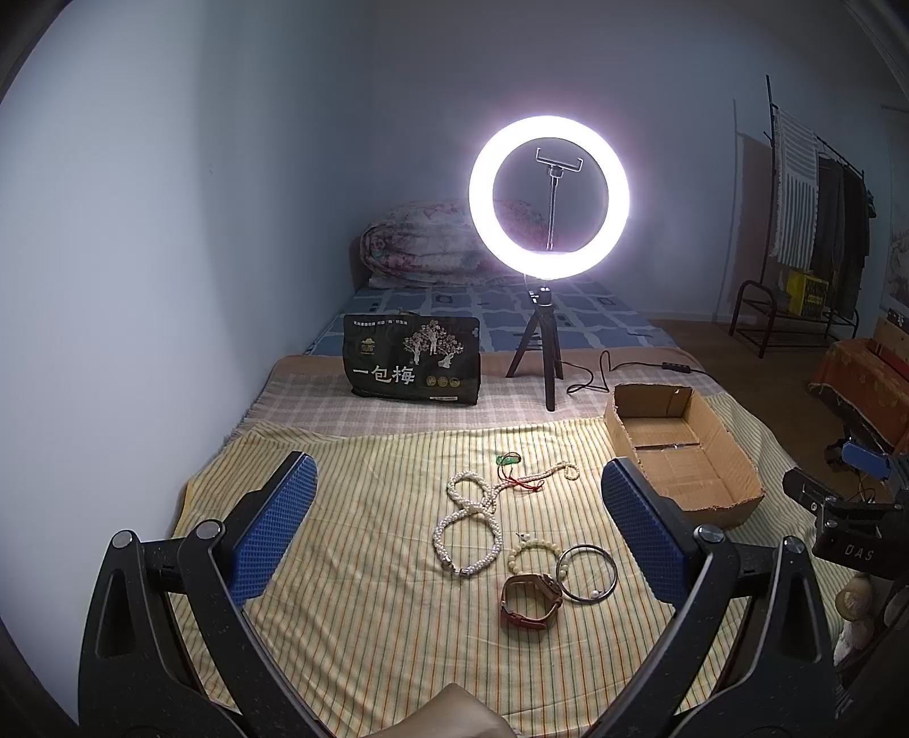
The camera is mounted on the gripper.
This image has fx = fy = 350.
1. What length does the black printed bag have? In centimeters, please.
23.5
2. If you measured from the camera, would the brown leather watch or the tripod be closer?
brown leather watch
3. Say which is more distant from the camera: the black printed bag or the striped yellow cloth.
black printed bag
